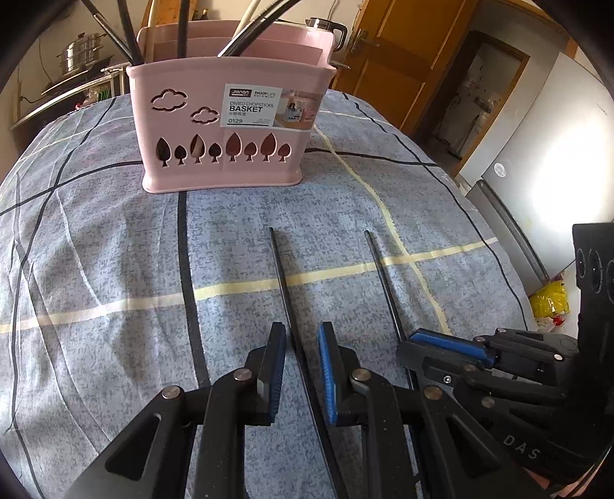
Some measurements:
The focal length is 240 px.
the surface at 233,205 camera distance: 17.0 cm
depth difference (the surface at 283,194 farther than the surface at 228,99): 6.8 cm
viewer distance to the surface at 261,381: 7.4 cm
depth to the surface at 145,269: 12.5 cm
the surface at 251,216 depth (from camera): 16.9 cm
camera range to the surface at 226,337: 11.9 cm
